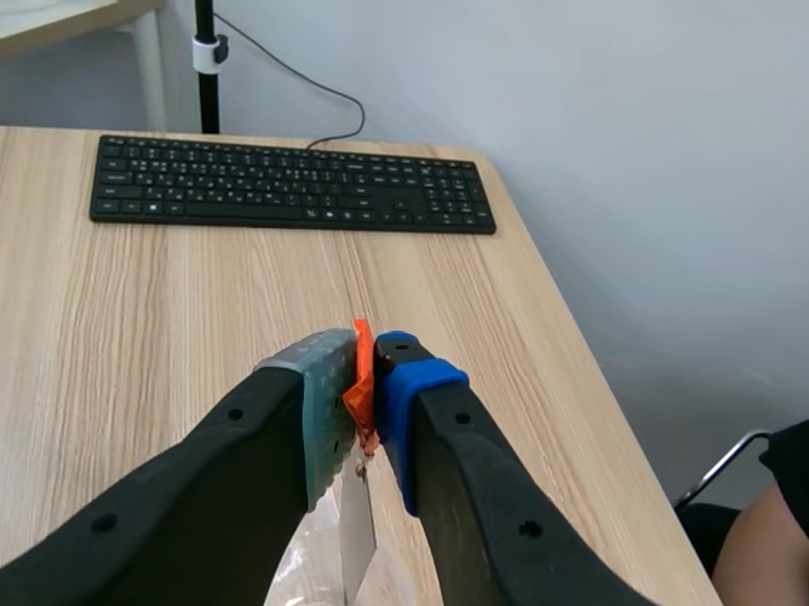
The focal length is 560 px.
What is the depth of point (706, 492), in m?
0.801
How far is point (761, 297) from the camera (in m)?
0.690
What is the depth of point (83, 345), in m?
0.440
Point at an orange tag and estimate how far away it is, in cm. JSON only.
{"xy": [358, 398], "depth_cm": 11.8}
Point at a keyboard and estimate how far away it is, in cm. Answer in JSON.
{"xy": [149, 178], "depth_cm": 54.3}
